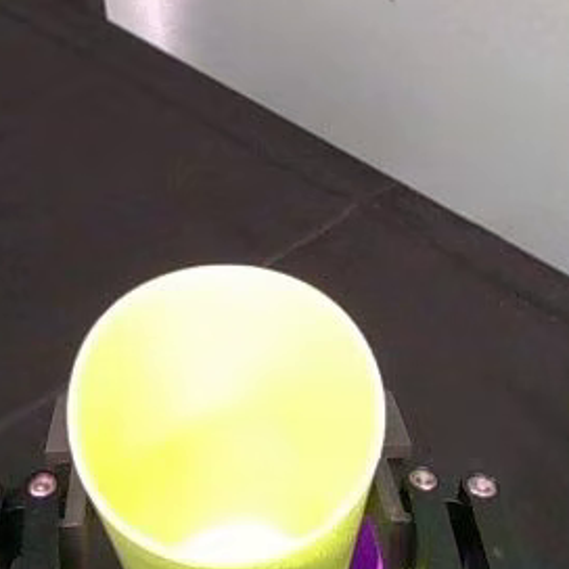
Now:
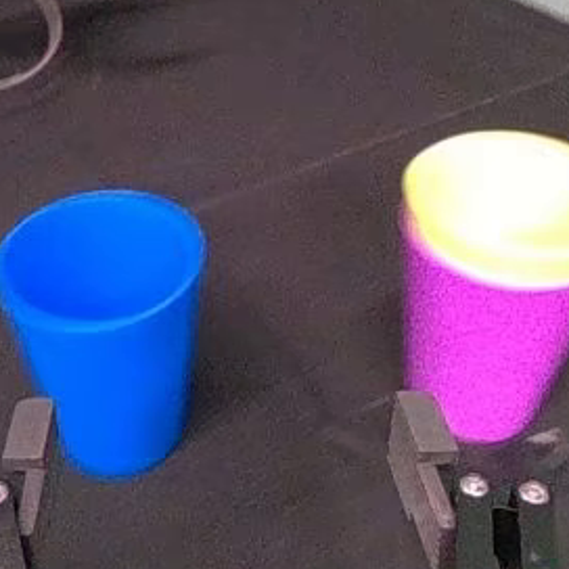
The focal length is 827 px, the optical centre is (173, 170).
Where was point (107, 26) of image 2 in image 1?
out of view
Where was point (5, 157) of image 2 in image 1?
out of view
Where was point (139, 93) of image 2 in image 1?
out of view
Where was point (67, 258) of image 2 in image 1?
out of view
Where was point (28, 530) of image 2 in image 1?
on the gripper
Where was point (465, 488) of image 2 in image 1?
on the gripper
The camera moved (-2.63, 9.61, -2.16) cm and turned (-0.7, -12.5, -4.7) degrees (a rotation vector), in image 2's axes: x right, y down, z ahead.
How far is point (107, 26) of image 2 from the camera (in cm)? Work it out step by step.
Same point in image 1: out of view, so can't triangulate
Estimated depth ~ 58.9 cm
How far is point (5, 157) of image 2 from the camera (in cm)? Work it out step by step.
Same point in image 1: out of view, so can't triangulate
Estimated depth ~ 45.0 cm
